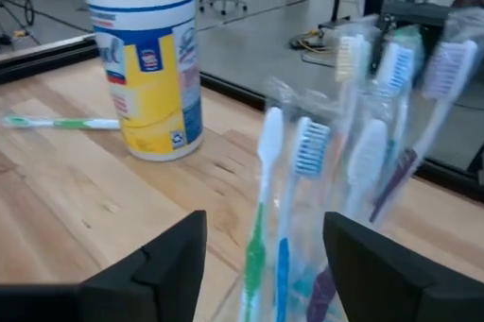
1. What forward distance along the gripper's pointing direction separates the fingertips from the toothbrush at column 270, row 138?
Approximately 7.1 cm.
